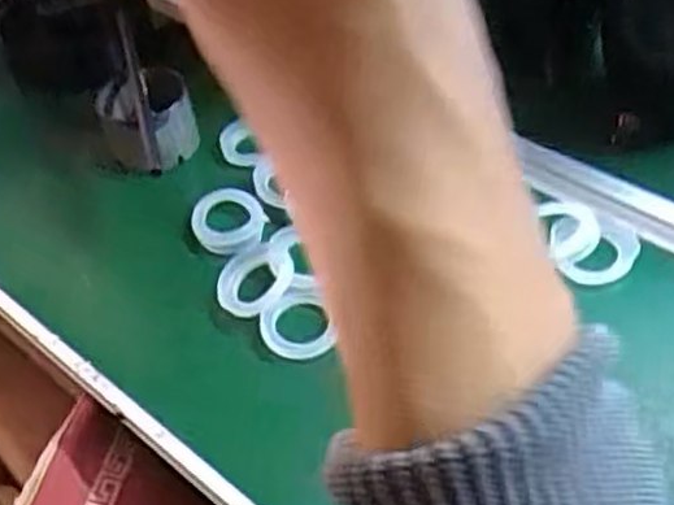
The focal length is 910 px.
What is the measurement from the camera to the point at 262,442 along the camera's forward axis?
0.527 m

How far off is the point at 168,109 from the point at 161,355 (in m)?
0.203

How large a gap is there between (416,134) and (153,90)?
60.2 centimetres

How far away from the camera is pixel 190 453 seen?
0.554 metres

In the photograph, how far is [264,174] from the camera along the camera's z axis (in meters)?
0.699

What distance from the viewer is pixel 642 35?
699 mm

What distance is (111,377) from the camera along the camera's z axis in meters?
0.611

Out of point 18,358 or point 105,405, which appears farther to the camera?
point 18,358

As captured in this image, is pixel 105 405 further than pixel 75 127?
No

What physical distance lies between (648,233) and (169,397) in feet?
1.149

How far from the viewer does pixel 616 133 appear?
0.744m

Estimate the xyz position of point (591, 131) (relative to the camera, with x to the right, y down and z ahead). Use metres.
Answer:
(0.206, -0.098, 0.754)

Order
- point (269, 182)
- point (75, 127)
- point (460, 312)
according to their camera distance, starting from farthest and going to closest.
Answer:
1. point (75, 127)
2. point (269, 182)
3. point (460, 312)

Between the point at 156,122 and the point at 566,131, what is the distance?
33.5 centimetres

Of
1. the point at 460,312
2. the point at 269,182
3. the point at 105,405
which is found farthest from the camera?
the point at 269,182

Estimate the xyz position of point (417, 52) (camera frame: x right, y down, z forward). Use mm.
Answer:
(15, -37, 167)

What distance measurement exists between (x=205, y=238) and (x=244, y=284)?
0.051 m

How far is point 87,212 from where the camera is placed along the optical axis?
73.7cm

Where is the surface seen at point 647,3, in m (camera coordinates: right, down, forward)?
(0.228, -0.183, 0.683)

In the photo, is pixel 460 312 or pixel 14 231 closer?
pixel 460 312

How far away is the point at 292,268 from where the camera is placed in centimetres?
64.0

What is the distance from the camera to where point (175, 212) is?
2.266 ft
